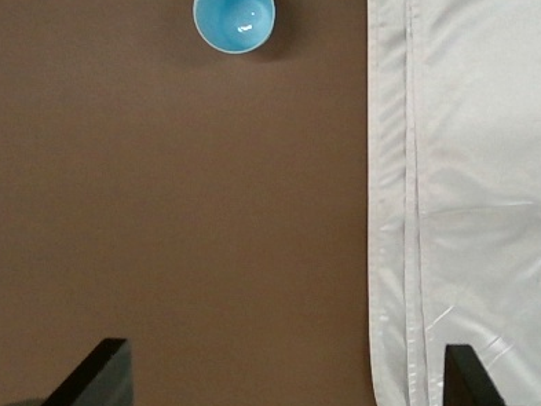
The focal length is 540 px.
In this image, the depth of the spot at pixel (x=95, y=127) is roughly 61 centimeters.
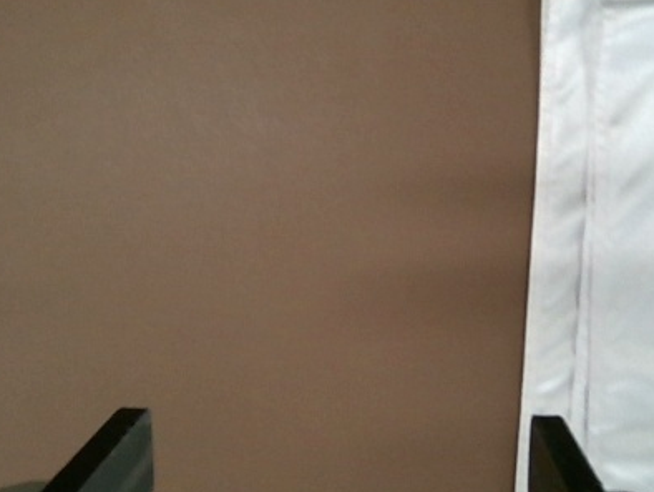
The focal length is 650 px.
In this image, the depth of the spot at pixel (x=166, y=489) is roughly 57 centimeters.
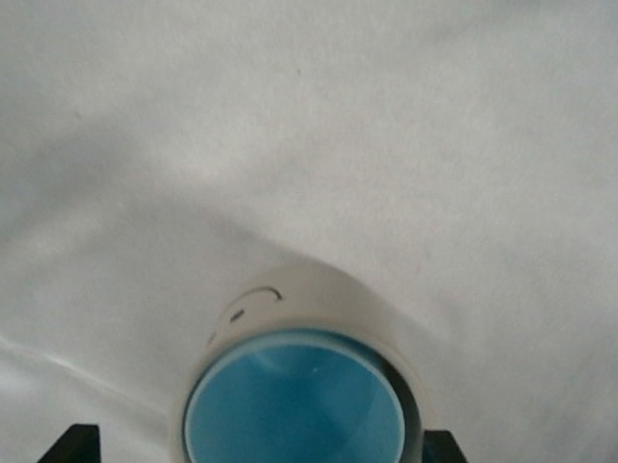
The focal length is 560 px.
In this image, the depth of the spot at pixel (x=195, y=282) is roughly 27 centimeters.
